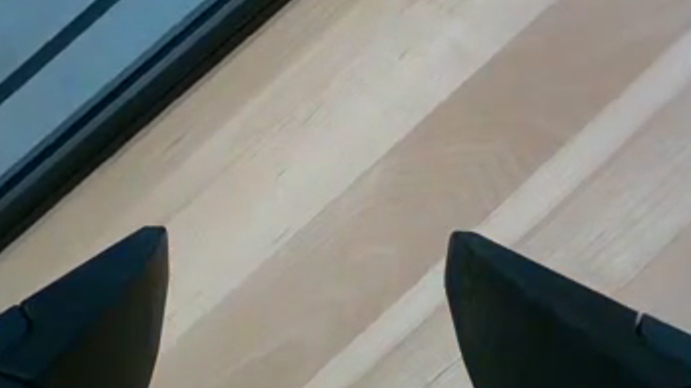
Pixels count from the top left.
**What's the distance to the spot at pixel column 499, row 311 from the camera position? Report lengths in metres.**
Its depth is about 0.092 m.

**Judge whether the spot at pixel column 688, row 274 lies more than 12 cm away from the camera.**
yes

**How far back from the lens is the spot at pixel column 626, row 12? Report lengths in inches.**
Approximately 10.5 in.

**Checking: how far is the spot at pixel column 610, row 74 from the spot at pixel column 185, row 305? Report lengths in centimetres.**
I get 18.8 cm.

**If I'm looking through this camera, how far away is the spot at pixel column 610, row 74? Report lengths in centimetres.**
Close to 25.8 cm.

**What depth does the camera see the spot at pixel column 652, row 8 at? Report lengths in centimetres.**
I'd say 26.5 cm.

